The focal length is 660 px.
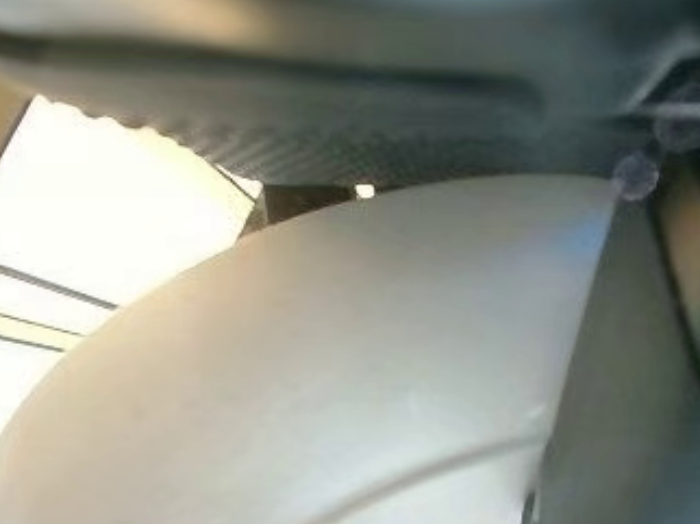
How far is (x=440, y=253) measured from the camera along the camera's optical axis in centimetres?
8.5

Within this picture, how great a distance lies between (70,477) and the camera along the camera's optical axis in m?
0.108

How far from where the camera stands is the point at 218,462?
98 mm

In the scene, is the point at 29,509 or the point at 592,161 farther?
the point at 29,509

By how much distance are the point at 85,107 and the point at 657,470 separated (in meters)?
0.058

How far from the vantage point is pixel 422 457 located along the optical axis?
0.091 meters

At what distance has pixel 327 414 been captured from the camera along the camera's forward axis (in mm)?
92

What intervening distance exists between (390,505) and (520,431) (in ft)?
0.079

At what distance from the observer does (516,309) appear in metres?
0.084

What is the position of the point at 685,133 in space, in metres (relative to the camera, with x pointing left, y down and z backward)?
(-0.032, -0.013, -0.061)

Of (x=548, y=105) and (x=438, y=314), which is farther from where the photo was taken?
(x=438, y=314)

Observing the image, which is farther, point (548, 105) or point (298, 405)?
point (298, 405)

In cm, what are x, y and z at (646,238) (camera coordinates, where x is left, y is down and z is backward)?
(-3.0, -0.3, -6.5)

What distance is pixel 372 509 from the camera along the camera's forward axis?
0.322 feet

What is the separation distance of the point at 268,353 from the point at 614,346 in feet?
0.152

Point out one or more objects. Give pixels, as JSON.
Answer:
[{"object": "plate", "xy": [301, 492]}]

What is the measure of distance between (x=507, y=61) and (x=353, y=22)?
1.3 centimetres

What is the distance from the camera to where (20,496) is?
0.115m
